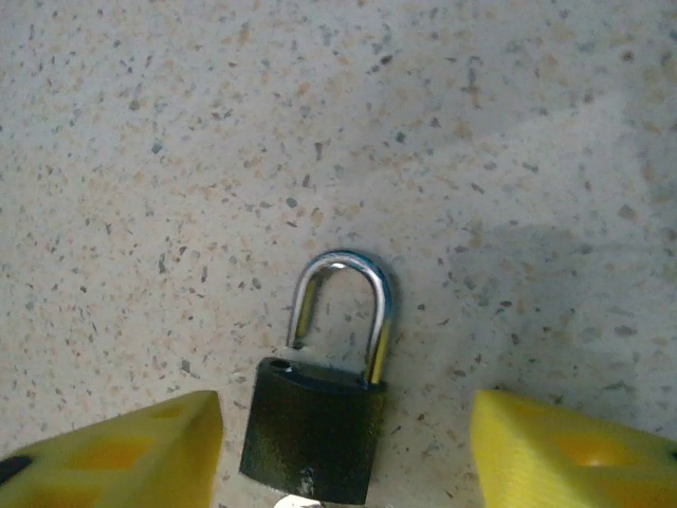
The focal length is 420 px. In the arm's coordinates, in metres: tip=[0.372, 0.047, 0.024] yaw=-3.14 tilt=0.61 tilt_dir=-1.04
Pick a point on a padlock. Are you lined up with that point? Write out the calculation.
Padlock: at (312, 429)
Spot straight below the gripper: (347, 411)
Offset right in the picture: about -0.008 m
Offset up in the picture: about -0.004 m
Picture right, in the arm's axes = (cos(yaw), sin(yaw)) = (cos(-3.14), sin(-3.14)) = (-1.000, -0.002)
Picture up, in the arm's axes = (-sin(yaw), cos(yaw)) = (0.002, -1.000)
Move = offset right * picture right + offset up * picture up = -0.008 * (-1.000, -0.002) + (-0.004) * (0.002, -1.000) = (0.008, 0.004) m
Target = tip + move = (0.372, 0.047) + (0.008, 0.004) = (0.380, 0.051) m
Distance to move = sqrt(0.008^2 + 0.004^2) = 0.009 m
Lined up (within 0.02 m)? 0.009 < 0.02, so yes
